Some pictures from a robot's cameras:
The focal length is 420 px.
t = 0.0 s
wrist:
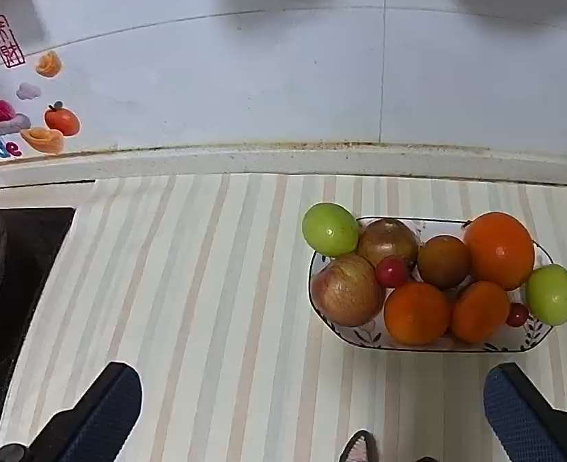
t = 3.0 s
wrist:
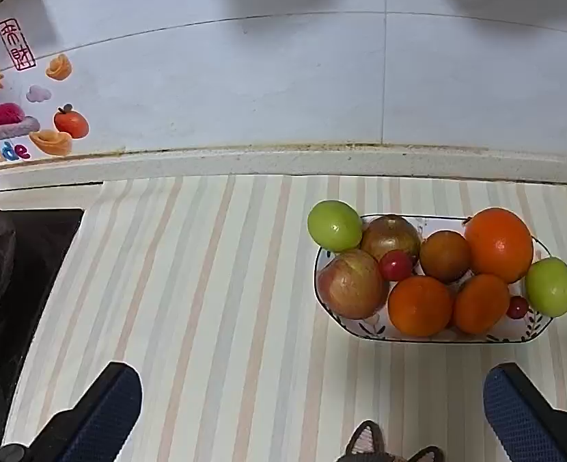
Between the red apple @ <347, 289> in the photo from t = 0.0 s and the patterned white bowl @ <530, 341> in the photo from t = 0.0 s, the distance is 0.193 m.
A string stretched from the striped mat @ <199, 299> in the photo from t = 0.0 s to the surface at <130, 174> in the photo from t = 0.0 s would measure 0.246 m.
